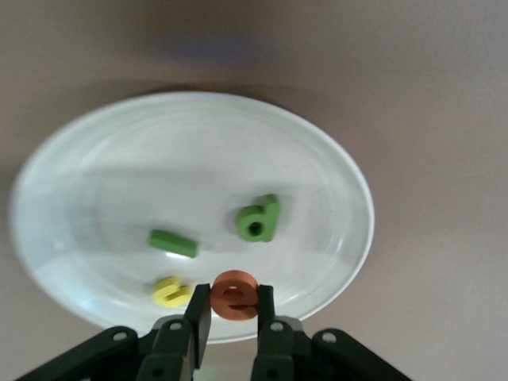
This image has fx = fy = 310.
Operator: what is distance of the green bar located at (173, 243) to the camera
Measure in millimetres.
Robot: I'd estimate 193 millimetres.
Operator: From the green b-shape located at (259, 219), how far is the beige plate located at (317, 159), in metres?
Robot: About 0.050 metres.
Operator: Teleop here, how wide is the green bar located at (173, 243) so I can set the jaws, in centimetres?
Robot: 1.2 centimetres, roughly.
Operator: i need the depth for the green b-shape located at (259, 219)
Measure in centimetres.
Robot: It's roughly 18.5 centimetres from the lens.
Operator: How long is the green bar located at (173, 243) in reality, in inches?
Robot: I'd say 1.2 inches.
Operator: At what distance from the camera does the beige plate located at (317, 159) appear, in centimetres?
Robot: Looks like 16.5 centimetres.
